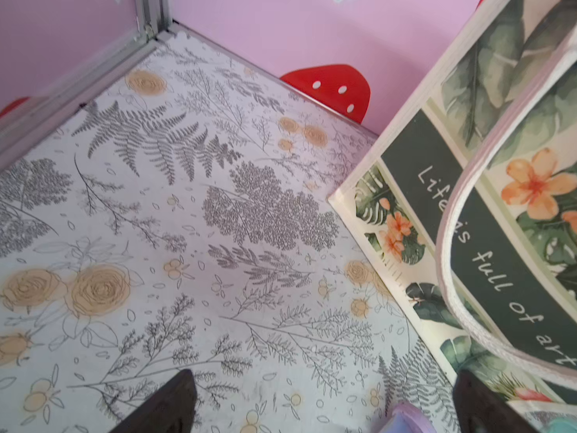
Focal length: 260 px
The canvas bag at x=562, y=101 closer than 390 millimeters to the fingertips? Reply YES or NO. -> YES
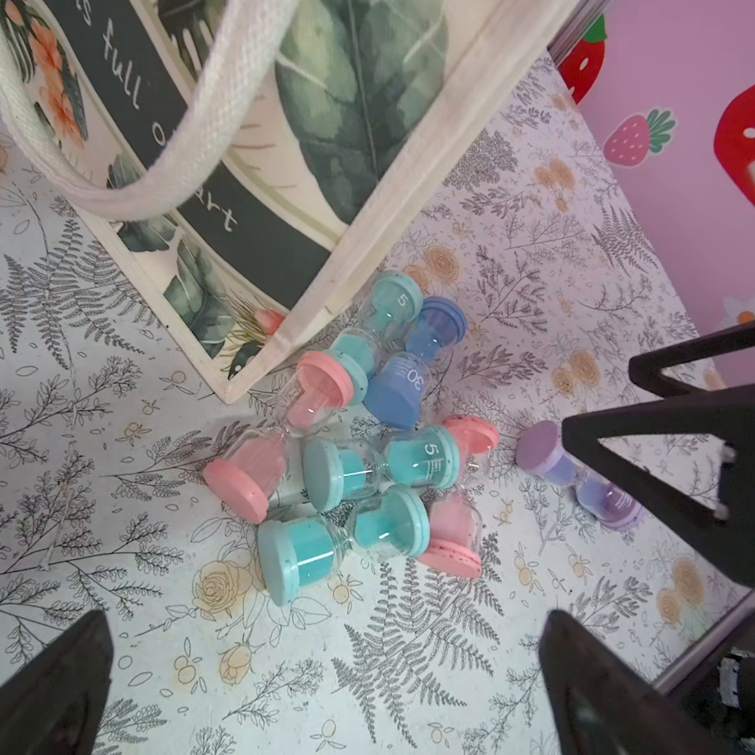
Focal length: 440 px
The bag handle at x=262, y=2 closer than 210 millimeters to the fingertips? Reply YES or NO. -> YES
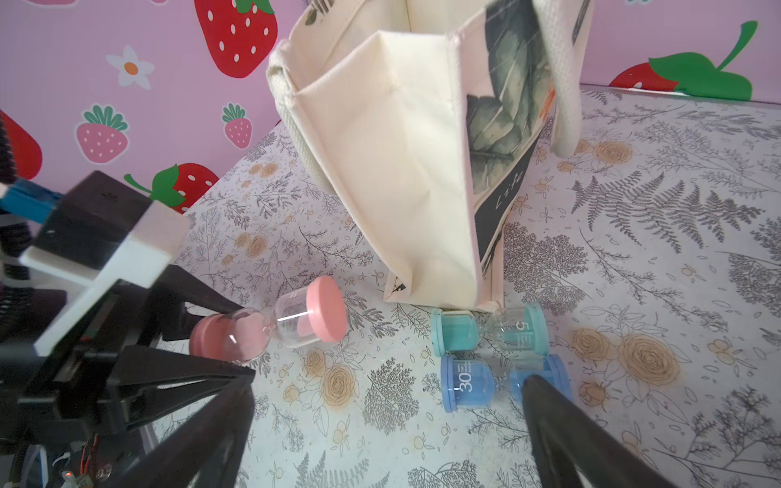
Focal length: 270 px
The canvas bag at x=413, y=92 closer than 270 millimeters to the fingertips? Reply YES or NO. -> YES
